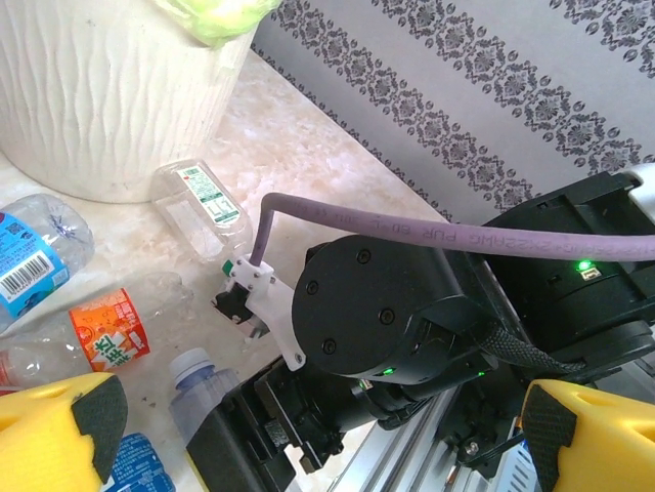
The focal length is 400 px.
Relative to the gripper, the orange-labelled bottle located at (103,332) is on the left.
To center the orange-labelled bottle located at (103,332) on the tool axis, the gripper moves 6 inches to the left and 4 inches down.
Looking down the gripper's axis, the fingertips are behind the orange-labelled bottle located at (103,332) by 6 inches.
